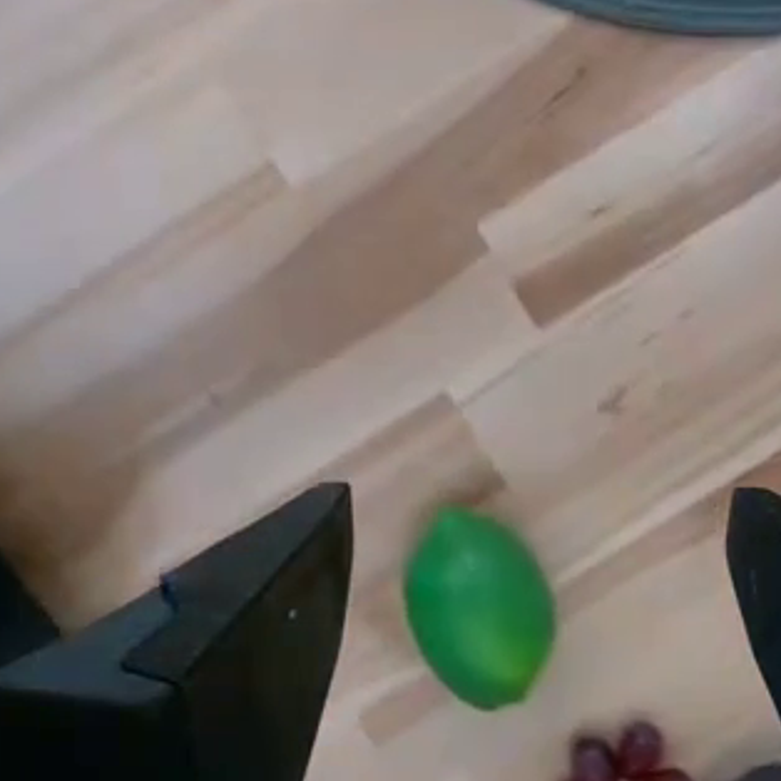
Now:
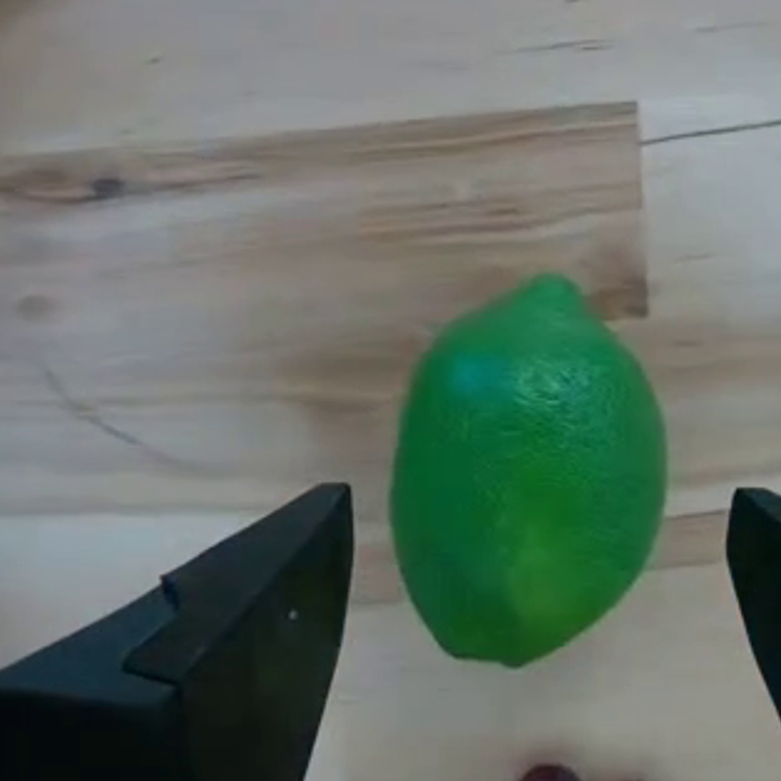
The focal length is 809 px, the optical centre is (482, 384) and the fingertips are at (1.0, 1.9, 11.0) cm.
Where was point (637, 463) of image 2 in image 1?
[525, 583]
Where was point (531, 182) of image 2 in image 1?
[420, 452]
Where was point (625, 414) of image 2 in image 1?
[506, 563]
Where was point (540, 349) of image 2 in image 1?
[453, 558]
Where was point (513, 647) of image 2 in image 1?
[510, 694]
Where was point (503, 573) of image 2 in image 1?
[485, 664]
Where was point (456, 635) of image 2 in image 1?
[484, 699]
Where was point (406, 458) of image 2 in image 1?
[419, 628]
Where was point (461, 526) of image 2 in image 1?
[460, 647]
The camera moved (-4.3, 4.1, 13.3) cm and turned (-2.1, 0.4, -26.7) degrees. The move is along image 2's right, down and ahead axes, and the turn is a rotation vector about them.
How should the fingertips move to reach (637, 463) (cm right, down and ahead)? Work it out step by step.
In image 1: (525, 583)
Lens distortion: small
With the camera's turn undone = (525, 583) rotated by (2.1, -0.4, 26.7) degrees = (433, 550)
Shift in x = 433 - 637 = -204 px
Pixels from centre = 433 - 482 = -49 px
Depth = (focal length · move right - pixels from centre · move ahead) / shift = (809 · (-4.3) - (-49) · 13.3) / (-204) = (-3478.7 - (-651.7)) / (-204) = -2827 / (-204) = 13.9 cm
Right of the camera = (x - centre x) · depth / focal length = (637 - 482) · 13.9 / 809 = 2.7 cm
Down from the camera = (y - centre y) · depth / focal length = (463 - 384) · 13.9 / 809 = 1.4 cm
From the fingertips = (right, down, depth) - fingertips = (2.7, 1.4, 13.9) - (1.0, 1.9, 11.0) = (1.7, -0.5, 2.9) cm
Is that point where the fingertips would close? no
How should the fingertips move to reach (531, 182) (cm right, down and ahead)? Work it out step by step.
In image 1: (420, 452)
Lens distortion: small
With the camera's turn undone = (420, 452) rotated by (2.1, -0.4, 26.7) degrees = (397, 387)
Shift in y = 387 - 182 = 205 px
Pixels from centre = 387 - 384 = 3 px
Depth = (focal length · move down - pixels from centre · move ahead) / shift = (809 · 4.1 - 3 · 13.3) / 205 = (3316.9 - 39.9) / 205 = 3277 / 205 = 16.0 cm
Right of the camera = (x - centre x) · depth / focal length = (531 - 482) · 16.0 / 809 = 1.0 cm
Down from the camera = (y - centre y) · depth / focal length = (182 - 384) · 16.0 / 809 = -4.0 cm
From the fingertips = (right, down, depth) - fingertips = (1.0, -4.0, 16.0) - (1.0, 1.9, 11.0) = (0.0, -5.9, 5.0) cm
Is that point where the fingertips would close? no
